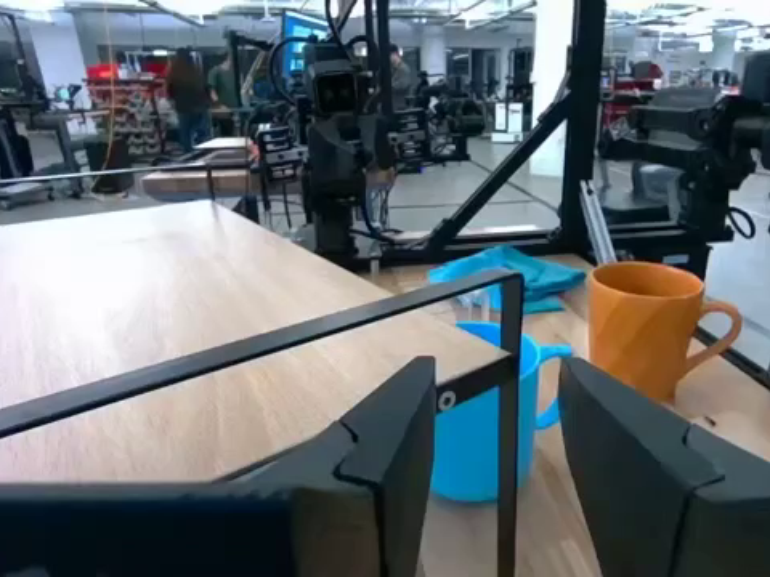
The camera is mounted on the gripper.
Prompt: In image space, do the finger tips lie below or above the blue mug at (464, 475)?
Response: above

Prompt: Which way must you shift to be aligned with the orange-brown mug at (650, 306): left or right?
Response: right

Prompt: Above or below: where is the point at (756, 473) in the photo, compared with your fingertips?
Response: below

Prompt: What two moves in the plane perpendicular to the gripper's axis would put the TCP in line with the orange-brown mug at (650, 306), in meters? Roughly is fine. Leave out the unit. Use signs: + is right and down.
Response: 0.13, 0.09

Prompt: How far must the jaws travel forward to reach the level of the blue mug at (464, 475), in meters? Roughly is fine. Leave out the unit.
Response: 0.16

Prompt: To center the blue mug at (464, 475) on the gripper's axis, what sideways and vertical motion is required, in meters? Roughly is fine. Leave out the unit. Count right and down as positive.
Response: -0.01, 0.15

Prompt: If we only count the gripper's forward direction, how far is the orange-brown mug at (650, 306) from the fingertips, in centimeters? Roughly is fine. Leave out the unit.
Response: 27

